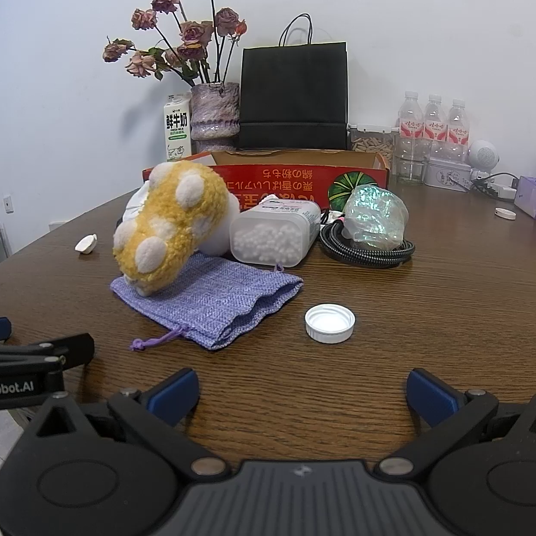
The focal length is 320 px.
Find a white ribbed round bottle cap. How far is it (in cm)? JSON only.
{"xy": [328, 323], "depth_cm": 19.2}
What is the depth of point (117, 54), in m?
0.533
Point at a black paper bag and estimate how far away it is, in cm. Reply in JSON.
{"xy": [294, 90], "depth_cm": 62.6}
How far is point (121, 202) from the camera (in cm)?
54.8
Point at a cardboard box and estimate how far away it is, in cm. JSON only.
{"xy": [323, 177], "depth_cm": 35.1}
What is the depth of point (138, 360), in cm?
17.3
